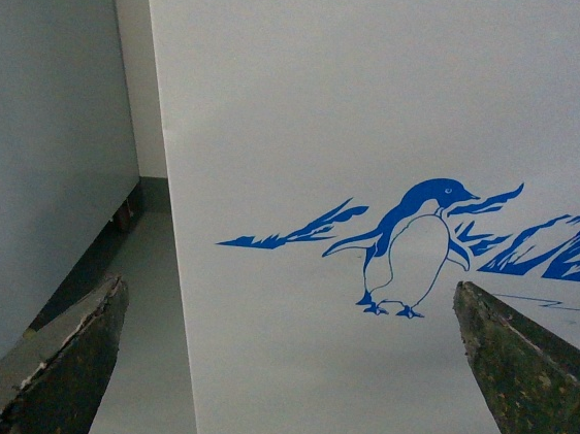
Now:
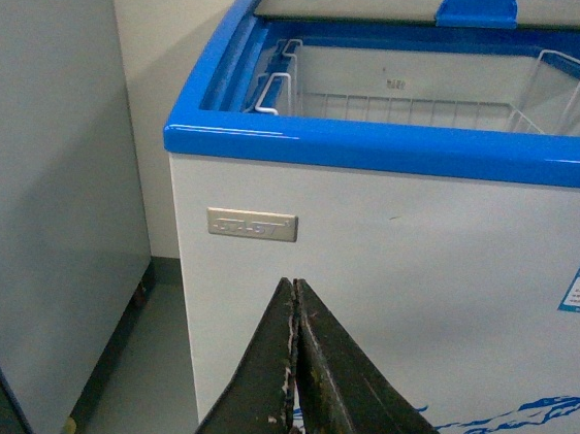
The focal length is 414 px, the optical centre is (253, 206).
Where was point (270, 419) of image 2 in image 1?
on the gripper
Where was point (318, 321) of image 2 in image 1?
on the gripper
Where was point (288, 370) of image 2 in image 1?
on the gripper
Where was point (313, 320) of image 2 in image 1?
on the gripper
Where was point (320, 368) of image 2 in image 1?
on the gripper
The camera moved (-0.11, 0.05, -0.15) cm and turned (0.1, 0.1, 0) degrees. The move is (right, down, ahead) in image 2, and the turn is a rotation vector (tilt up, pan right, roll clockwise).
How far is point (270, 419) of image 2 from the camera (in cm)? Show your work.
Match in image 1: it moves with the camera, so can't triangulate
Depth ≈ 5.9 cm
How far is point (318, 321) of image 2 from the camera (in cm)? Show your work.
Match in image 1: it moves with the camera, so can't triangulate
Depth ≈ 8.1 cm
